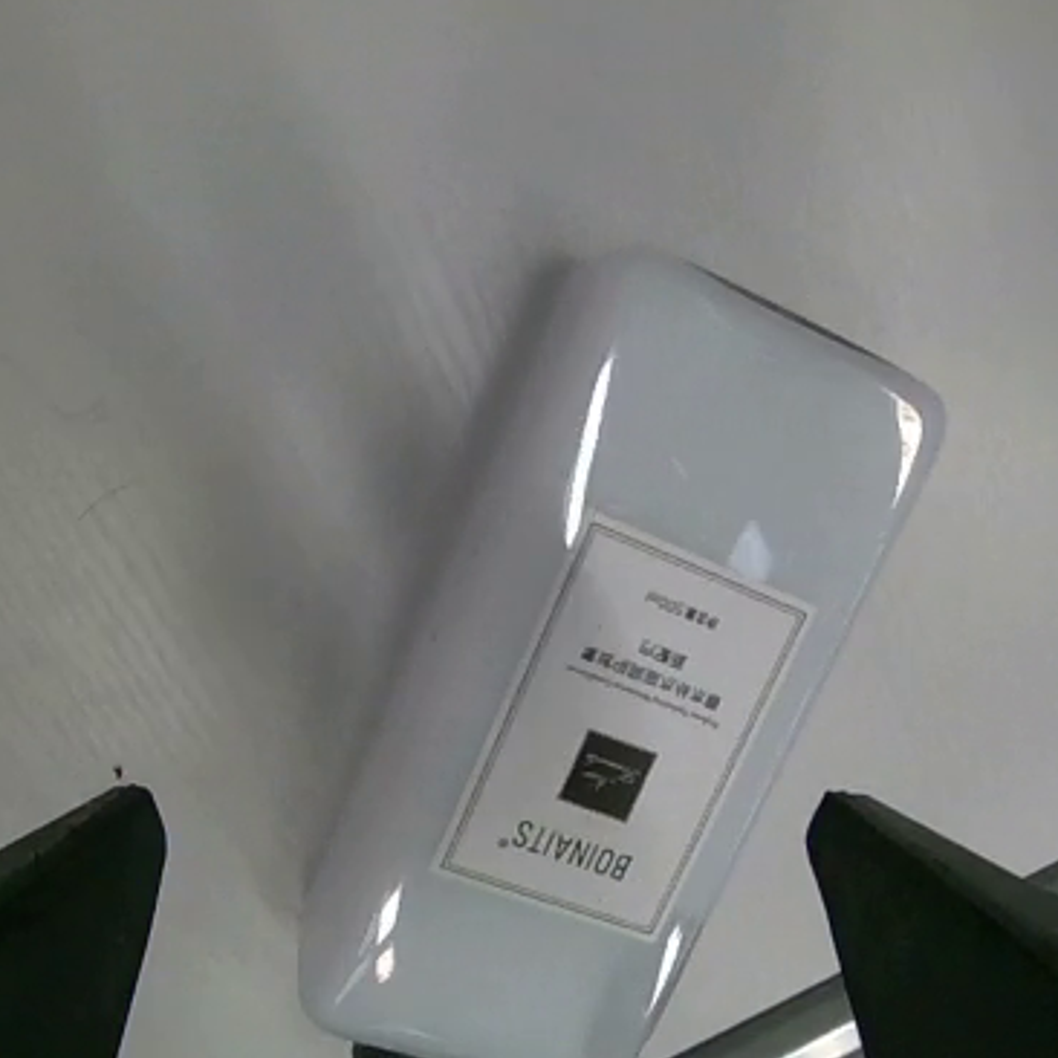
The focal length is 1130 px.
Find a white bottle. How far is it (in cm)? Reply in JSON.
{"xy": [709, 469], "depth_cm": 20.5}
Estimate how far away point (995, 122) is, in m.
0.24
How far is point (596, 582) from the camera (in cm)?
20.7
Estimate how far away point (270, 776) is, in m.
0.25
